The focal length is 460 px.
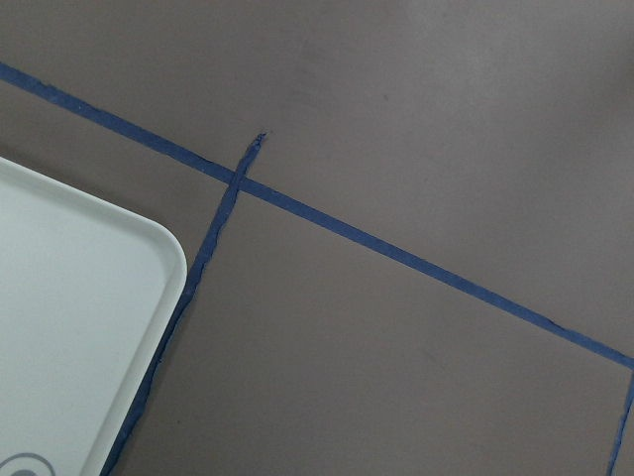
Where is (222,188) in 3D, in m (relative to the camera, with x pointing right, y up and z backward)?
(-0.066, 0.036, -0.319)

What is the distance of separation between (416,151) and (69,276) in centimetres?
26.3

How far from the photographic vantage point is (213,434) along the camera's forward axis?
309 millimetres

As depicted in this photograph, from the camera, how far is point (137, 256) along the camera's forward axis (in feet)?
0.97

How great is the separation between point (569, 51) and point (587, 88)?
3.9 cm

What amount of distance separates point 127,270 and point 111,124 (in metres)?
0.10

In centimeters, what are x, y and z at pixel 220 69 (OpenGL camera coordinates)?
(-6.8, 11.9, -32.2)

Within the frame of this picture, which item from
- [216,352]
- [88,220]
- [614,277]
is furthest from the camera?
[614,277]

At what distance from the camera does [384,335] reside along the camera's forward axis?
0.35 metres

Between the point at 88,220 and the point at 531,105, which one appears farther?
the point at 531,105

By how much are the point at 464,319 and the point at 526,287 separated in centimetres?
6.7

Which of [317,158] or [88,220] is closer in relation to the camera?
[88,220]

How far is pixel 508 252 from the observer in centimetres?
38.8

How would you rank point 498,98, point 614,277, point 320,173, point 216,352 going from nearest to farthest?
1. point 216,352
2. point 320,173
3. point 498,98
4. point 614,277

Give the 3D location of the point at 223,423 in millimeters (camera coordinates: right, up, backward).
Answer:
(-64, -124, -312)

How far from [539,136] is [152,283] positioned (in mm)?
340

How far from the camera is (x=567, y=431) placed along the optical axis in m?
0.40

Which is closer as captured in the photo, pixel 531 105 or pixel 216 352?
pixel 216 352

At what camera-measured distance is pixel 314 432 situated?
33.0cm

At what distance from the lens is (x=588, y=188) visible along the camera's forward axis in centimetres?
41.7

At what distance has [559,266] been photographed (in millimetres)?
403

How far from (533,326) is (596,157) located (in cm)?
16.9

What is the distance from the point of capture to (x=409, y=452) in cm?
35.2
